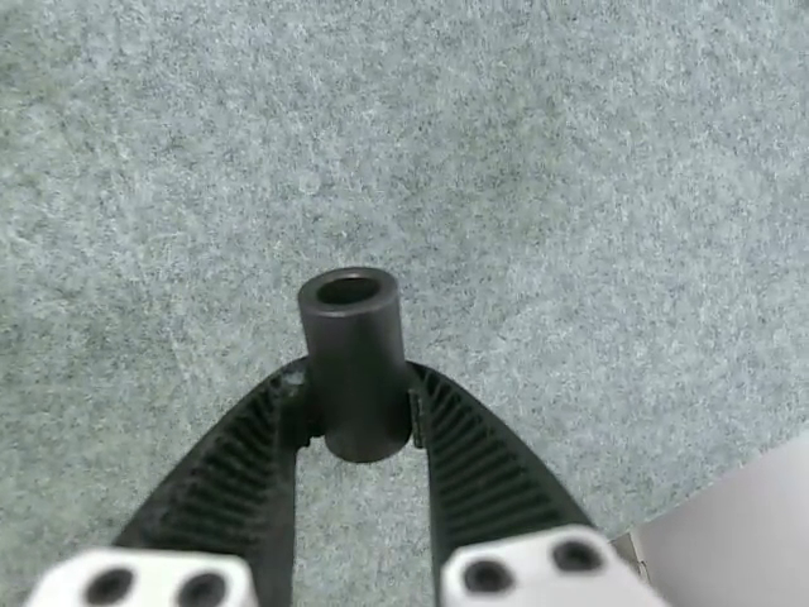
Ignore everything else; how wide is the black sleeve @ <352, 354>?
2.1 centimetres.
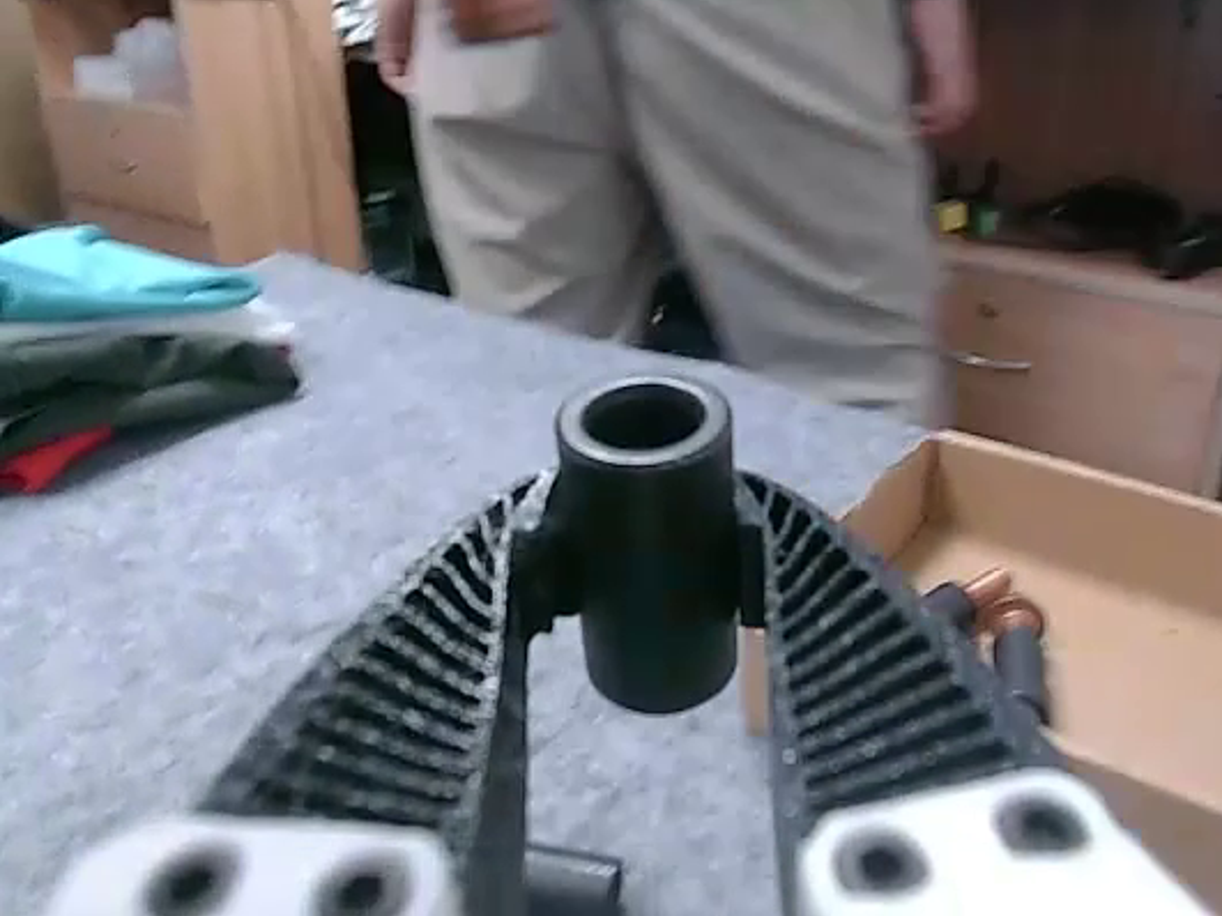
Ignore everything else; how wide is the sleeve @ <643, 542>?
2.0 centimetres.
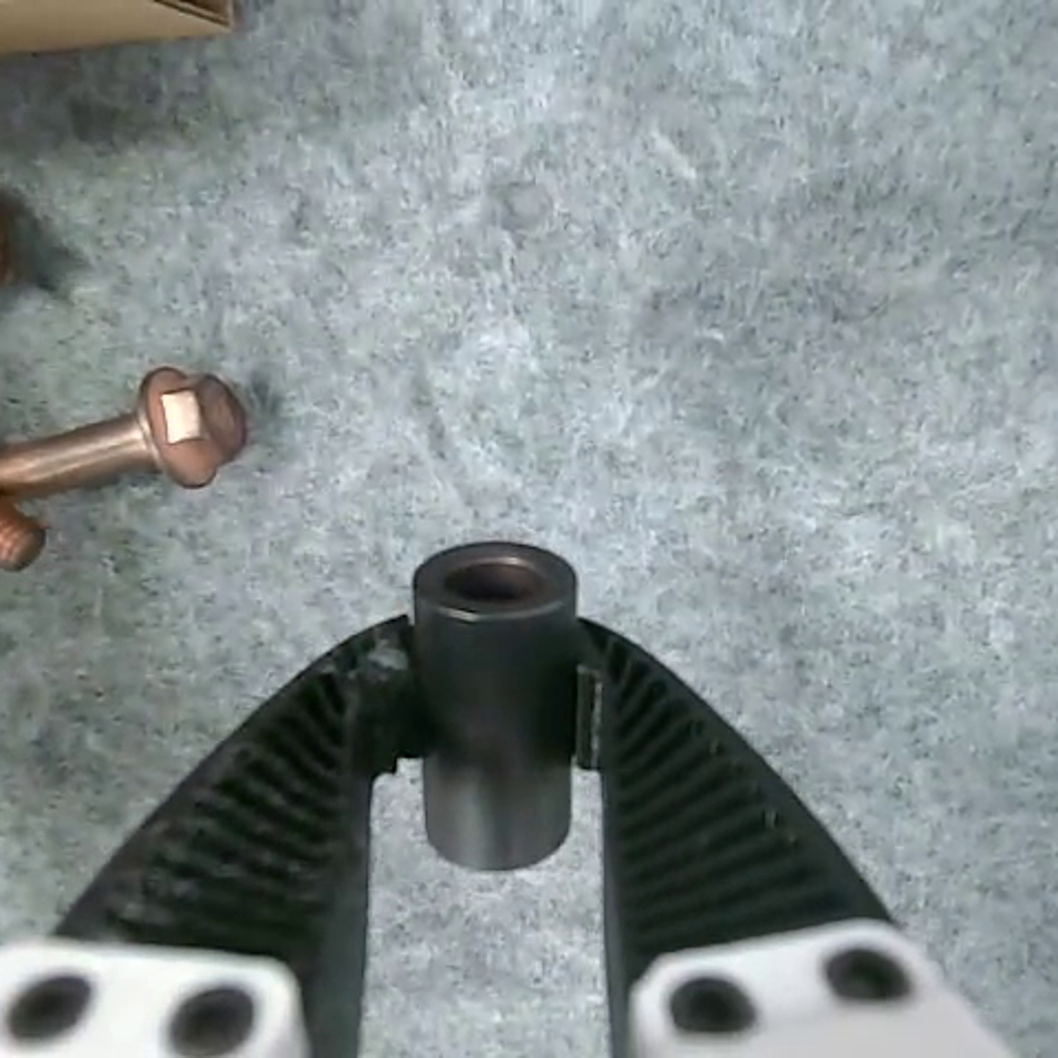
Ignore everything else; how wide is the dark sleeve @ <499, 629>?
1.9 centimetres.
